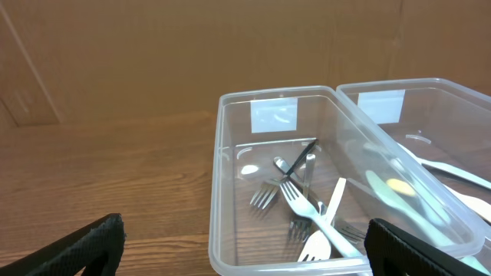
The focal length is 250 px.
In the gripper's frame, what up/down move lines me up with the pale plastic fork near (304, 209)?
Move the gripper 13.3 centimetres down.
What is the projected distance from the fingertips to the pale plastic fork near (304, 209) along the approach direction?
15.8 centimetres from the fingertips.
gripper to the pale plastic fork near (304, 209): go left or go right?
Easy: right.
